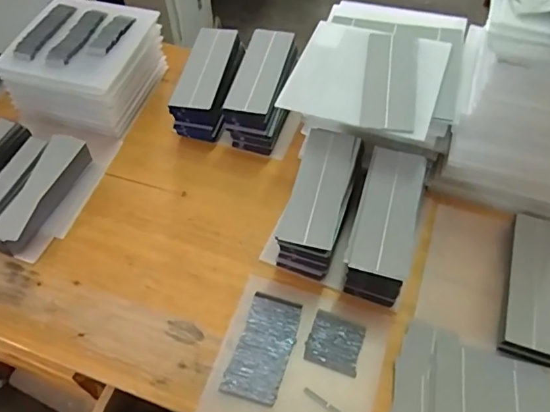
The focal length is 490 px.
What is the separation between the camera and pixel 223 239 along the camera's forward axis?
567mm

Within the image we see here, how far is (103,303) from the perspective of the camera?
51.7 centimetres

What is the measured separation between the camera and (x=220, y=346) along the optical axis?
485 millimetres

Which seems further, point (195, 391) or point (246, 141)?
point (246, 141)

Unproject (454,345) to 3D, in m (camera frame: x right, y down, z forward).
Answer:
(0.179, 0.139, 0.486)

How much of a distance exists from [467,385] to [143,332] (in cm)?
32.1

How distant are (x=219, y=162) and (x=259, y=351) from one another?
0.259m

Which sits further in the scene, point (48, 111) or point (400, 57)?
point (48, 111)

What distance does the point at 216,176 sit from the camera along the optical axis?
0.618 meters

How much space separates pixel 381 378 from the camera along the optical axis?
46.4 centimetres

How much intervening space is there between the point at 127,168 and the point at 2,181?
0.147m

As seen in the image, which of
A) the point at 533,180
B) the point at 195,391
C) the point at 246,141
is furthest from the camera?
the point at 246,141

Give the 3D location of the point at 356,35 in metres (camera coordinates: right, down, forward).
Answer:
(0.097, -0.204, 0.581)

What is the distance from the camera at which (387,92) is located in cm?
51.7

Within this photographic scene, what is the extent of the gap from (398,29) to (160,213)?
36.2 cm

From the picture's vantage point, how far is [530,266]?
1.678 feet

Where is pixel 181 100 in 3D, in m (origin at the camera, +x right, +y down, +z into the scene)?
(-0.113, -0.128, 0.584)

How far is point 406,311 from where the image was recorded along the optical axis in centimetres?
50.8

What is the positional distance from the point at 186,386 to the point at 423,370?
0.229m

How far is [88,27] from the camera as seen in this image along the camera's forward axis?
63.5 centimetres

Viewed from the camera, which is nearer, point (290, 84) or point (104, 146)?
point (290, 84)

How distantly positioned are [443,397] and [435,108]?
28.3 cm

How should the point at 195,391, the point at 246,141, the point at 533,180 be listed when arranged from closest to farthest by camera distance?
the point at 195,391 < the point at 533,180 < the point at 246,141
